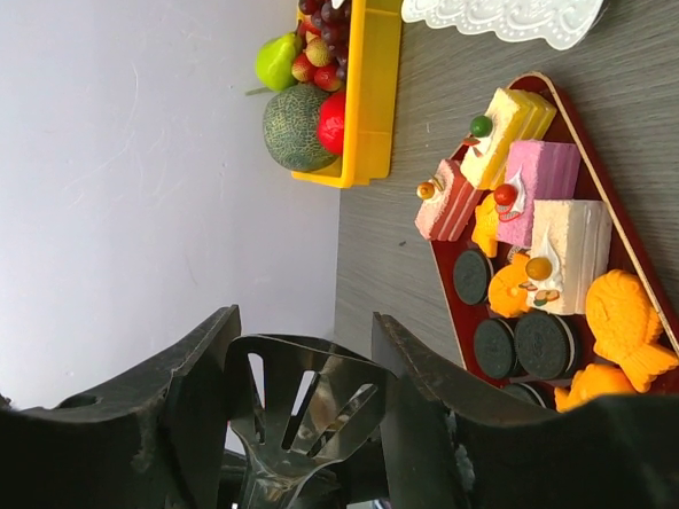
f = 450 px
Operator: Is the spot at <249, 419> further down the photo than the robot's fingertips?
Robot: yes
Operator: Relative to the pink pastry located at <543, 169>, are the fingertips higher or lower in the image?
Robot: lower
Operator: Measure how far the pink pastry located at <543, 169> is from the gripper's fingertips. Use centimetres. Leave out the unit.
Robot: 19.9
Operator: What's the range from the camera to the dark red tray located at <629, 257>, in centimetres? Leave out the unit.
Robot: 24.3
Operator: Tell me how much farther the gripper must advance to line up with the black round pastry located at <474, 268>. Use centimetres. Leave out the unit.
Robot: 14.8
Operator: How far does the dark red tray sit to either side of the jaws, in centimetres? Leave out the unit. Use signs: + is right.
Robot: 17.5
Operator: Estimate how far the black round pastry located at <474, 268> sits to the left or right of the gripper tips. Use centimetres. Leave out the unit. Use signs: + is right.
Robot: 13.0
